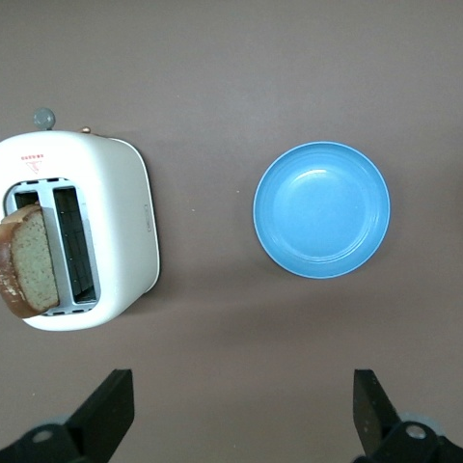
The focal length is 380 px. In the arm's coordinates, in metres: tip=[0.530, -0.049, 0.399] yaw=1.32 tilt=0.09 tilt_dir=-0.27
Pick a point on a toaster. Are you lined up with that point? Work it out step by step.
Toaster: pixel (111, 203)
Spot straight below the gripper: (261, 230)
Error right in the image ≈ -0.162 m
Error up in the image ≈ 0.056 m
Image right, in the arm's axes = (cos(yaw), sin(yaw)) = (cos(1.32), sin(1.32)) = (0.248, 0.969)
Image up, in the arm's axes = (-sin(yaw), cos(yaw)) = (-0.969, 0.248)
Move = error right × image right + error up × image up = -0.162 × (0.248, 0.969) + 0.056 × (-0.969, 0.248) = (-0.094, -0.143) m
Goal = tip + move = (0.530, -0.049) + (-0.094, -0.143) = (0.436, -0.192) m
Distance to move = √((-0.094)² + (-0.143)²) = 0.171 m
Lined up (within 0.02 m)? 0.171 ≥ 0.02, so no
